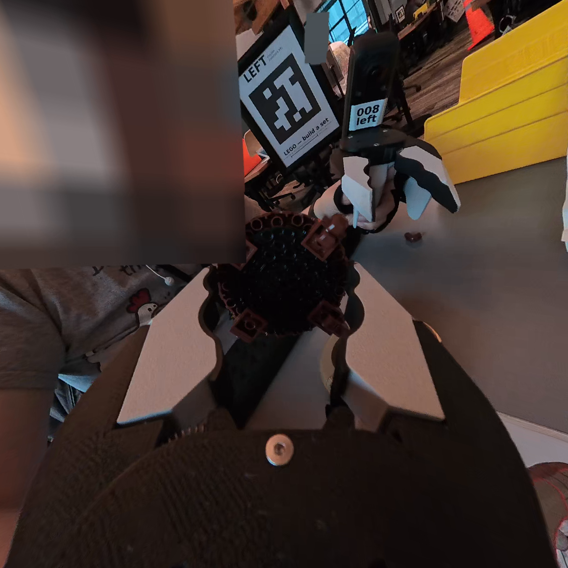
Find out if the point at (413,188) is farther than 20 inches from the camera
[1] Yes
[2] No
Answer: [2] No
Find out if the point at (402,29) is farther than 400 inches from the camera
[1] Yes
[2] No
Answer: [2] No
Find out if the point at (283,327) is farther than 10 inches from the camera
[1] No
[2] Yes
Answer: [1] No
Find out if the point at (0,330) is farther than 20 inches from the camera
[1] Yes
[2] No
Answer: [2] No
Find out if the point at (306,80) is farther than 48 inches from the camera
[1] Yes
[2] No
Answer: [2] No
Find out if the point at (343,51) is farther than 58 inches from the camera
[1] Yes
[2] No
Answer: [1] Yes
